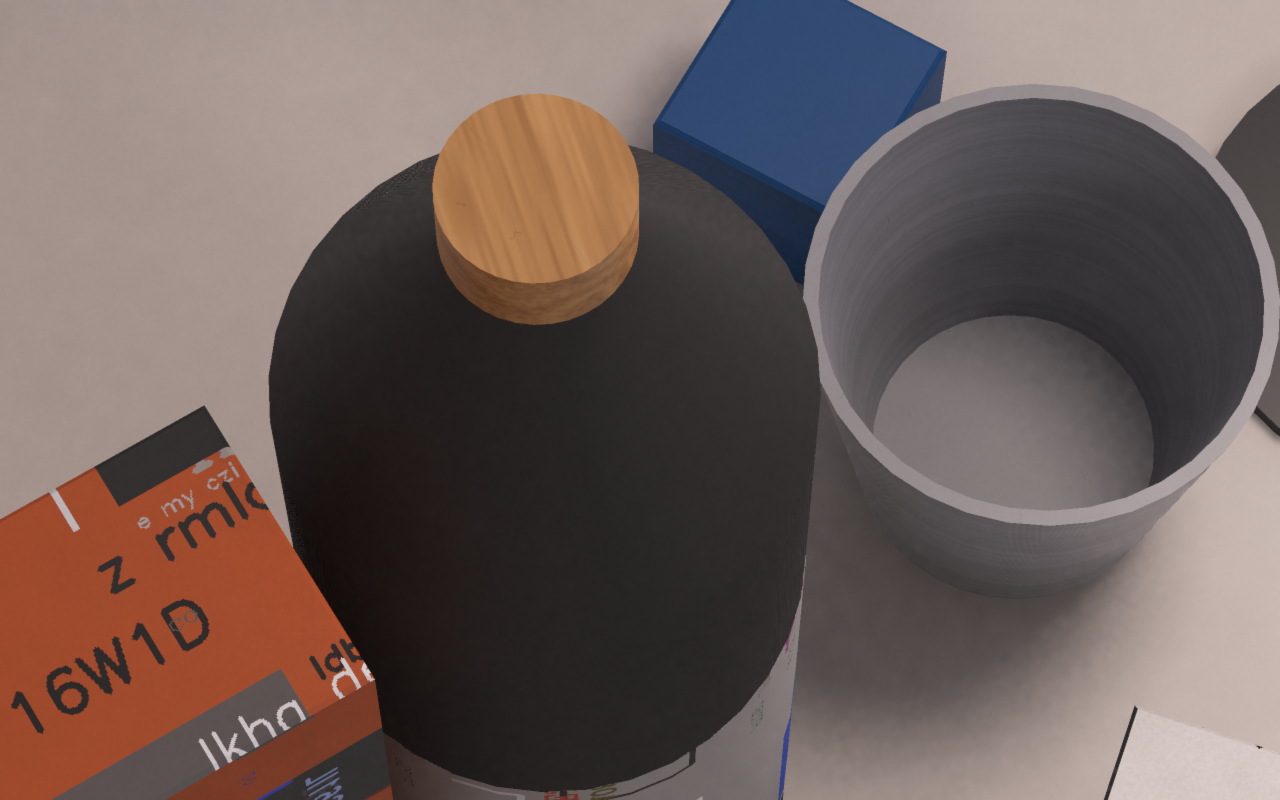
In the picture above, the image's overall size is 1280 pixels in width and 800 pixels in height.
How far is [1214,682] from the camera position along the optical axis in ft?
3.427

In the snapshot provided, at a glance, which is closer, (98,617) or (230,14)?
(98,617)

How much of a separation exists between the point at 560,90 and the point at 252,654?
1.155 feet

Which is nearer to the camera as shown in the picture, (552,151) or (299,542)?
(552,151)

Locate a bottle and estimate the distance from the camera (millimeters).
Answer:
(556, 465), 778 millimeters

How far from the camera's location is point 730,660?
33.36 inches

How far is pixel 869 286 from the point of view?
3.370 ft

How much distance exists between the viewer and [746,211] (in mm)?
1056

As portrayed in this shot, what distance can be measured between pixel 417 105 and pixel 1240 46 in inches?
6.92

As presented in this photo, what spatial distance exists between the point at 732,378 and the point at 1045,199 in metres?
0.251

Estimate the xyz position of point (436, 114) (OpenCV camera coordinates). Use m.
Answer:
(-0.043, -0.061, 1.090)

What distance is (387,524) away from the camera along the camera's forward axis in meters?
0.796

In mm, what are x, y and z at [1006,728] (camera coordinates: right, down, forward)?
(74, 67, 1041)

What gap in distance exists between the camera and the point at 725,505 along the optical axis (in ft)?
2.619

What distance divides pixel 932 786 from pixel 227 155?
0.662 feet

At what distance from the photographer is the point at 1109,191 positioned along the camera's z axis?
1.022m

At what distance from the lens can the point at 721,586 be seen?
2.645 ft

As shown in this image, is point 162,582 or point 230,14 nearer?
point 162,582
